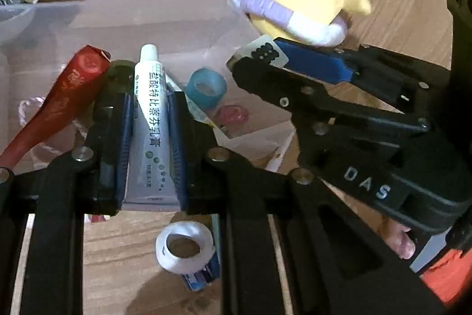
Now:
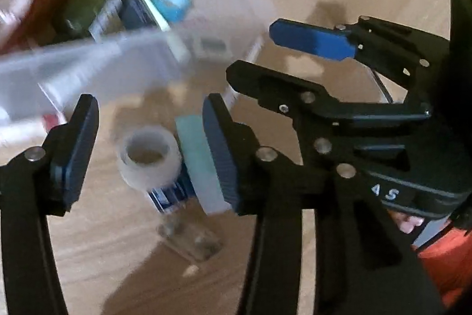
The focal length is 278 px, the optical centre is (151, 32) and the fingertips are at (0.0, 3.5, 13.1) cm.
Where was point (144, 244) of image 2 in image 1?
out of view
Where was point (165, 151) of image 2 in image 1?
[202, 245]
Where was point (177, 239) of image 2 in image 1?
[202, 312]
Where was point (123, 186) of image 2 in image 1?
[158, 270]
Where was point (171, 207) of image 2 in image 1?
[200, 287]
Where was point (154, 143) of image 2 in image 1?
[191, 235]
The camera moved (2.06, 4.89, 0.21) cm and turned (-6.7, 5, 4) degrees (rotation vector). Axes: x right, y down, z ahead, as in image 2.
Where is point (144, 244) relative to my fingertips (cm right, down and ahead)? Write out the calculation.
Same point in image 1: out of view, so can't triangulate
Depth ≈ 13.6 cm
Right of the camera ≈ -0.4 cm
Down from the camera ≈ 13.2 cm
From the fingertips = (right, down, depth) - fingertips = (-0.4, 13.2, 13.6) - (0.0, 3.5, 13.1) = (-0.4, 9.7, 0.5) cm
Would closing now pinch that exact spot? no
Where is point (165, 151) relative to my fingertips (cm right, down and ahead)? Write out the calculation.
Same point in image 1: (202, 245)
Lens distortion: too large to triangulate
Depth ≈ 16.3 cm
Right of the camera ≈ 0.9 cm
Down from the camera ≈ 7.5 cm
From the fingertips = (right, down, depth) - fingertips = (0.9, 7.5, 16.3) - (0.0, 3.5, 13.1) = (0.9, 4.0, 3.2) cm
Would closing now pinch that exact spot? no
